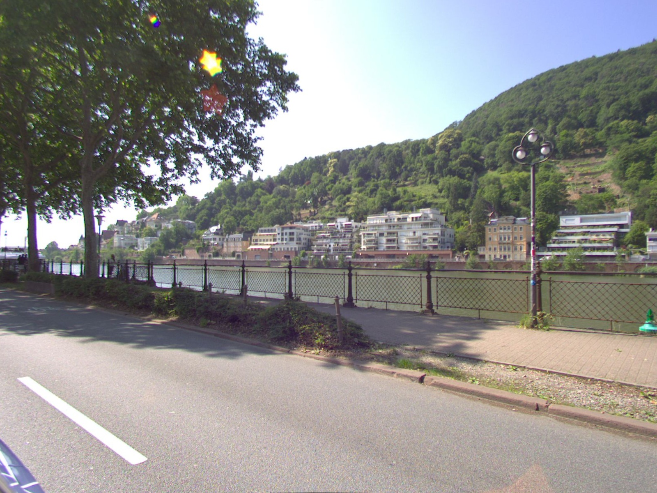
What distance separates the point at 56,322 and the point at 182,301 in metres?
2.95

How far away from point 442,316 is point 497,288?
56.8 inches

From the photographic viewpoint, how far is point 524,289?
28.9ft

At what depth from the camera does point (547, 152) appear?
26.8ft

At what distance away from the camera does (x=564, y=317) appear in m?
8.72

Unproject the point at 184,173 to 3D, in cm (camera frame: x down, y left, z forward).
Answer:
(-423, 862, 2442)

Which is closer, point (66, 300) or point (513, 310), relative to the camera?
point (513, 310)

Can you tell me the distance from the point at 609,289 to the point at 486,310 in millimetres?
2368

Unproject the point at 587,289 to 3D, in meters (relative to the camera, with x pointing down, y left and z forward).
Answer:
(0.81, -5.02, 8.04)

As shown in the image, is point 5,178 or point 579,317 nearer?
point 579,317

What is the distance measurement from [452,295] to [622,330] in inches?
129

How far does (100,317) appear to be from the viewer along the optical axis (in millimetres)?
10846

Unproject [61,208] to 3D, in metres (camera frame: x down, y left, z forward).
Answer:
(-3.74, 26.62, 40.37)

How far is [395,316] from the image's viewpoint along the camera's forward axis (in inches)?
401

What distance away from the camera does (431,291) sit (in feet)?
33.2

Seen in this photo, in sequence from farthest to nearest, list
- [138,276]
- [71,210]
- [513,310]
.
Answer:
[71,210] > [138,276] > [513,310]

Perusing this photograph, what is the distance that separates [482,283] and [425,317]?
151cm

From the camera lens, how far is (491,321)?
9032 mm

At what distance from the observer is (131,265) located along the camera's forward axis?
958 inches

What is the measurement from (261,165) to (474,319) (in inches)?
632

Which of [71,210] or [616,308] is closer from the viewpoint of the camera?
[616,308]

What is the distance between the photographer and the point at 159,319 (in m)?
10.2

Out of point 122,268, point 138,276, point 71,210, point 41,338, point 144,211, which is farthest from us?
point 71,210
